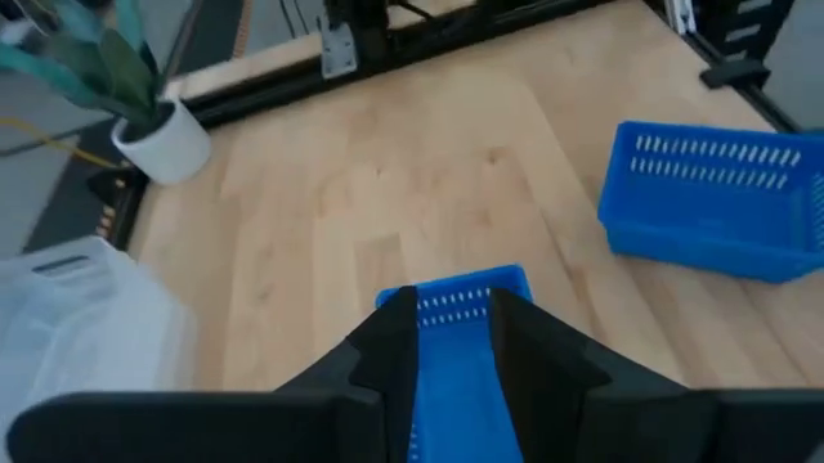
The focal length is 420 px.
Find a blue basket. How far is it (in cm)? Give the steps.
Location: (713, 194)
Edges: (708, 268), (721, 128)
Size in pixels = sqrt((721 - 708)^2 + (268 - 128)^2) = 141 px
True size ≈ 11.6 cm
Distance = focal length * true size / size in pixels = 420 * 11.6 / 141 = 34.6 cm
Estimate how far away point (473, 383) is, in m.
0.324
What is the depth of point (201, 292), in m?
0.448
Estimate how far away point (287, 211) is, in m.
0.485
